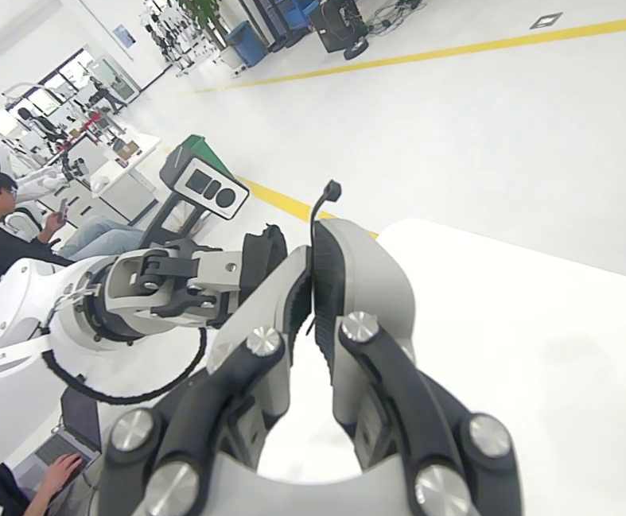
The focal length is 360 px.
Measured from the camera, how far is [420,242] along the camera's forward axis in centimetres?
53.8

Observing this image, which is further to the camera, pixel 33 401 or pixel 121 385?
pixel 121 385

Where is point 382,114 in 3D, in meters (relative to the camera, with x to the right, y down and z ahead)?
(0.457, -0.954, 2.303)

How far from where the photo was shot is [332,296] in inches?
4.24

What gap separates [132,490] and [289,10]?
5346mm

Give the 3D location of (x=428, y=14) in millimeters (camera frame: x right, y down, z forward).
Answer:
(991, -2102, 2954)

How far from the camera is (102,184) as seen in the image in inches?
90.84

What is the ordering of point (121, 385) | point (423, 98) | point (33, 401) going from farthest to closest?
point (423, 98) → point (121, 385) → point (33, 401)

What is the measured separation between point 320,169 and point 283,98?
1.663 metres

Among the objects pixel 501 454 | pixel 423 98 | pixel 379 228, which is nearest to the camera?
pixel 501 454

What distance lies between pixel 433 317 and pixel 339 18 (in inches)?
143.58

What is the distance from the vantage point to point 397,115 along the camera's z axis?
2.206 meters

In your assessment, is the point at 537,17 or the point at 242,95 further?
the point at 242,95

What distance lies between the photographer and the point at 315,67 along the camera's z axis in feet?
11.776

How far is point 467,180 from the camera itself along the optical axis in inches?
61.24

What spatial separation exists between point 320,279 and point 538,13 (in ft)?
9.160

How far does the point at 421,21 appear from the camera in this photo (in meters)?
2.938

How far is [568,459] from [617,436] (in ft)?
0.141

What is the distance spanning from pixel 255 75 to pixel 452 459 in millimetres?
5326

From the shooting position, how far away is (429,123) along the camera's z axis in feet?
6.436

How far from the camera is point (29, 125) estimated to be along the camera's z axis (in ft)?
15.774

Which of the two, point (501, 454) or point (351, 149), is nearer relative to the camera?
point (501, 454)

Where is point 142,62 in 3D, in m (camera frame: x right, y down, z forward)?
(-2.770, -3.197, 5.583)
